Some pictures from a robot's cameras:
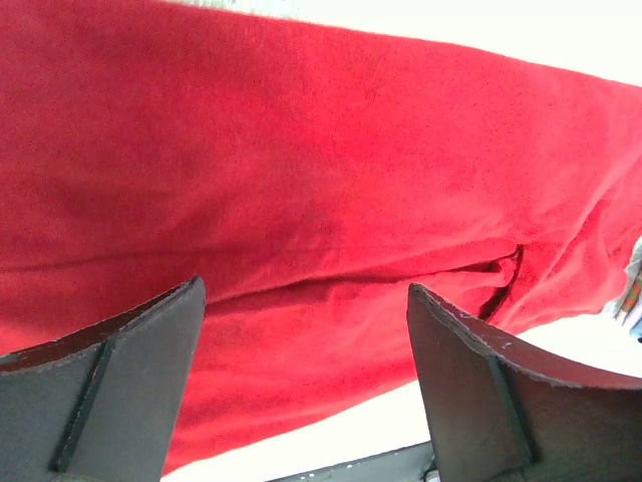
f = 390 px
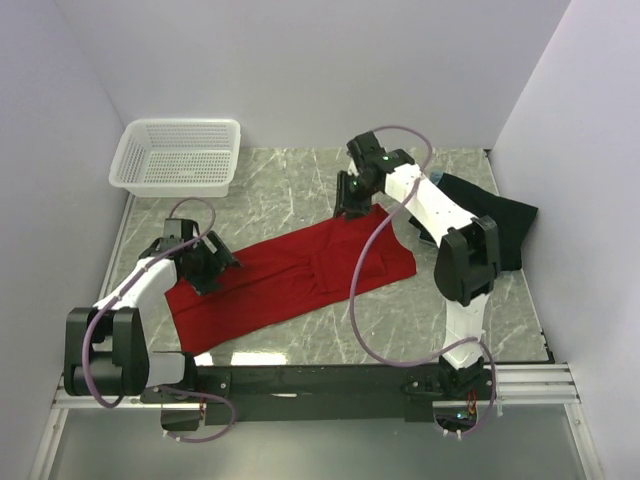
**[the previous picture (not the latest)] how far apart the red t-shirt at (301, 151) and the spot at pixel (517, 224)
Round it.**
18 cm

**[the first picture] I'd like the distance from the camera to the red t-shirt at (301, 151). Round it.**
16 cm

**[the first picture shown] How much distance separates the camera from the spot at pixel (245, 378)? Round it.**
21 cm

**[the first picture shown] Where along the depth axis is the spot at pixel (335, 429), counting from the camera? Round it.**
33 cm

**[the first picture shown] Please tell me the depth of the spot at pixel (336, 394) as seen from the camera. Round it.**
27 cm

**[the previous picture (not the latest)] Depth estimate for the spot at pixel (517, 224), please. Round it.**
26 cm

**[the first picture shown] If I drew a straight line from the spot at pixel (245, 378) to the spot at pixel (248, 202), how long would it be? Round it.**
11 cm

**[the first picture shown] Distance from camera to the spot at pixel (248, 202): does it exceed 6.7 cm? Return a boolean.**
true

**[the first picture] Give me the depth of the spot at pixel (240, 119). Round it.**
14 cm

